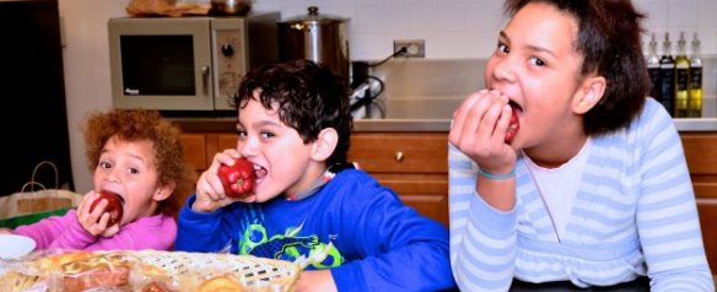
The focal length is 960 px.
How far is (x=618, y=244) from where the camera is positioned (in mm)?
1418

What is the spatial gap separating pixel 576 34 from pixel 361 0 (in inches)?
103

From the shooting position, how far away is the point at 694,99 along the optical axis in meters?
3.39

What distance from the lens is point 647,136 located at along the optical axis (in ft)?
4.60

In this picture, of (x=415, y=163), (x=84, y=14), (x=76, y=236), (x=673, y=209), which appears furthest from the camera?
(x=84, y=14)

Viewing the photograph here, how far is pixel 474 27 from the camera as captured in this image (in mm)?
3835

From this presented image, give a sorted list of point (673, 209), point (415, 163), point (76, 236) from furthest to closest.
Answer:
1. point (415, 163)
2. point (76, 236)
3. point (673, 209)

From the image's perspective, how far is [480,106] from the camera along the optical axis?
3.88 feet

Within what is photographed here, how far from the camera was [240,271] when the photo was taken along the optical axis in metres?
1.20

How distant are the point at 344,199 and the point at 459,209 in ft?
0.72

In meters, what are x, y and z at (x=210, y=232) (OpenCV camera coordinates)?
(-0.24, 0.14, 1.58)

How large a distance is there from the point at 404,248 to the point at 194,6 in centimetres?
236

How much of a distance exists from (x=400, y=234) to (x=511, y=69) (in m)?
0.32

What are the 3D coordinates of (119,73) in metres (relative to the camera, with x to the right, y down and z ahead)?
(-0.90, -0.27, 3.59)

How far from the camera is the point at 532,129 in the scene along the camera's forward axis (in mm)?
1300

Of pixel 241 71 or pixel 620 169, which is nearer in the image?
pixel 620 169

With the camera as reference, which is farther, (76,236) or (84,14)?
(84,14)

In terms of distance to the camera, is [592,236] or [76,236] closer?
[592,236]

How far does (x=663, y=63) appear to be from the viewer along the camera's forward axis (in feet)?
11.2

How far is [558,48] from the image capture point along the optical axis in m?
1.30

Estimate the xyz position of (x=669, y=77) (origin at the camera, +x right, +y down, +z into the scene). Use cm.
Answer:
(111, -24, 341)

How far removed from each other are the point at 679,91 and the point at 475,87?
81 cm

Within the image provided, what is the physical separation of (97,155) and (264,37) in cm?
183
